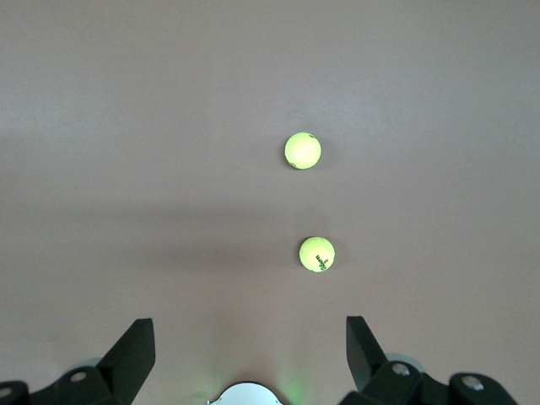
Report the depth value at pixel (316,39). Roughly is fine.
Depth: 61 cm.
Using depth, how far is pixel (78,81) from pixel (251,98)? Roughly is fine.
34 cm or so.
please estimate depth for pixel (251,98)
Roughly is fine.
Approximately 63 cm.
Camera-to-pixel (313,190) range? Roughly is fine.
It's 66 cm away.
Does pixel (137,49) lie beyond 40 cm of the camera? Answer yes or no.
yes
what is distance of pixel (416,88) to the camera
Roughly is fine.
Around 62 cm.
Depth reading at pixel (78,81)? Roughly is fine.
63 cm.
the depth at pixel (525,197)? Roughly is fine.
Pixel (525,197) sits about 64 cm away.
